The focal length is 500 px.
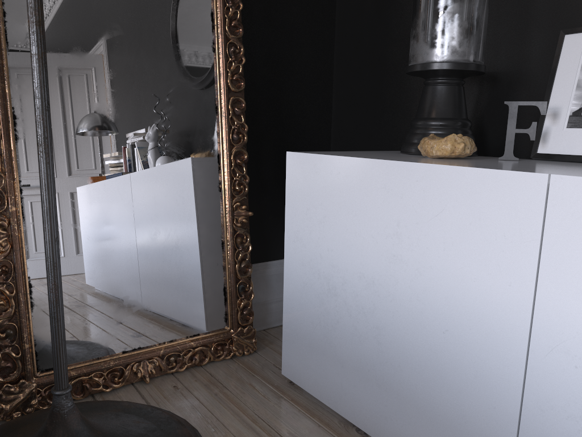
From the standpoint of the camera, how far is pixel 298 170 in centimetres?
171

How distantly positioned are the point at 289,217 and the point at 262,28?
0.96 metres

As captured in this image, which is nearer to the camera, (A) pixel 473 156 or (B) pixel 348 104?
(A) pixel 473 156

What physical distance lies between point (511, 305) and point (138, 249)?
1.31 meters

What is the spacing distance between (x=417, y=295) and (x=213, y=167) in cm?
104

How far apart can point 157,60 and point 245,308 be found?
1.05 meters

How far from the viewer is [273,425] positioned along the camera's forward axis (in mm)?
1670

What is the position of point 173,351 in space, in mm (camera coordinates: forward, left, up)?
(1969, 459, -481)

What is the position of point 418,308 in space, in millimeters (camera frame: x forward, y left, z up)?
(1340, -338, -211)

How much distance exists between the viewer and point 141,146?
1.85 meters

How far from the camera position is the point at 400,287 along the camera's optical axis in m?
1.38

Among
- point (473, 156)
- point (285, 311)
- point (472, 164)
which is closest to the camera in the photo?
point (472, 164)

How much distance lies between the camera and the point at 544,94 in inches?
65.5

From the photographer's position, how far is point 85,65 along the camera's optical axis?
1.72m

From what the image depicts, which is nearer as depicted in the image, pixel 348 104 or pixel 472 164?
pixel 472 164

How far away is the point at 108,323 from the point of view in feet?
6.03

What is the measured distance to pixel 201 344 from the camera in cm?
204

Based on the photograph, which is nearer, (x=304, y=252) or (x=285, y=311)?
(x=304, y=252)

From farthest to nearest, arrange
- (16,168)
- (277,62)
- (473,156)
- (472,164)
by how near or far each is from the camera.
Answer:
(277,62)
(473,156)
(16,168)
(472,164)

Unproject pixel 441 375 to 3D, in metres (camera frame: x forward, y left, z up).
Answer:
(1.30, -0.39, -0.38)

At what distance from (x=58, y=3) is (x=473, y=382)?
1694 mm

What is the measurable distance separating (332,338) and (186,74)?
3.70ft

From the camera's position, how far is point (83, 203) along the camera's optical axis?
5.75 feet
